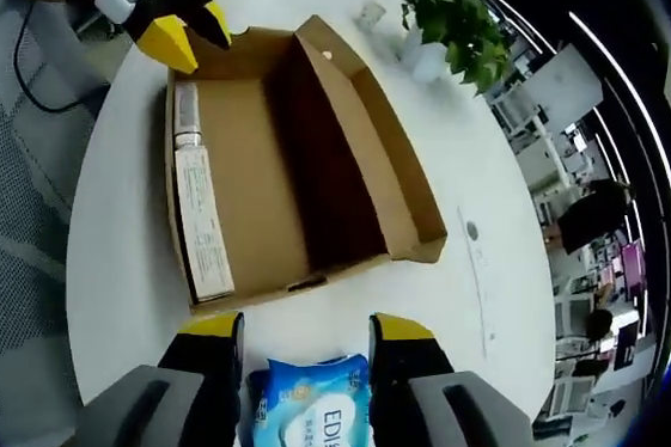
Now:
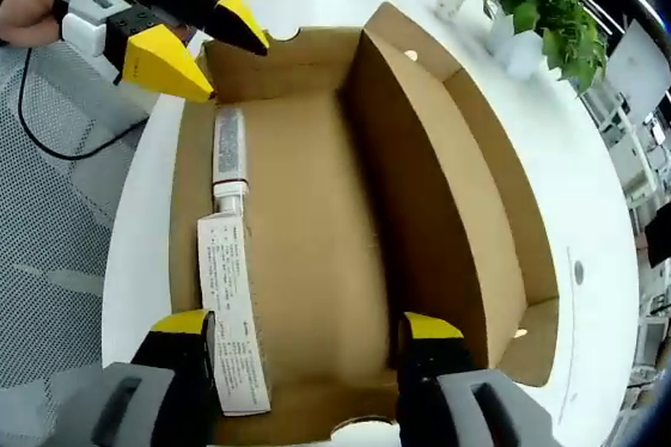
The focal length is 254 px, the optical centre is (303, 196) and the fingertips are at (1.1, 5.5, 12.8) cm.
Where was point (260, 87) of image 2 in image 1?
[208, 70]
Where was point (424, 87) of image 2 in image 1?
[335, 82]
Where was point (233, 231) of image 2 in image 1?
[202, 158]
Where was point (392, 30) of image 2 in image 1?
[317, 36]
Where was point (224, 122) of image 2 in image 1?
[183, 91]
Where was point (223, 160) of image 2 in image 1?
[183, 118]
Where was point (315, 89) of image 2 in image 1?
[251, 75]
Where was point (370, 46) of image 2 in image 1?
[298, 46]
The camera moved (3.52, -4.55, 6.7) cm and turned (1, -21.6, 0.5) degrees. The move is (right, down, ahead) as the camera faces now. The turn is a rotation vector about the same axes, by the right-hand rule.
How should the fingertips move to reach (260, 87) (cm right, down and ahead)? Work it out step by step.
In image 1: (208, 70)
Lens distortion: too large to triangulate
Estimated depth: about 24.9 cm
Right of the camera: about -4.6 cm
Down from the camera: about -11.6 cm
Offset = (right, down, depth) - fingertips = (-4.6, -11.6, 24.9) - (1.1, 5.5, 12.8) = (-5.7, -17.1, 12.1) cm
If I closed now, would that point be between the fingertips? no
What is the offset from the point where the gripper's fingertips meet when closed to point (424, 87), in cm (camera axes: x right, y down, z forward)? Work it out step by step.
In image 1: (335, 82)
Lens distortion: too large to triangulate
Estimated depth: about 20.3 cm
Right of the camera: about 11.3 cm
Down from the camera: about -10.2 cm
Offset = (right, down, depth) - fingertips = (11.3, -10.2, 20.3) - (1.1, 5.5, 12.8) = (10.2, -15.7, 7.5) cm
If I closed now, would that point be between the fingertips? no
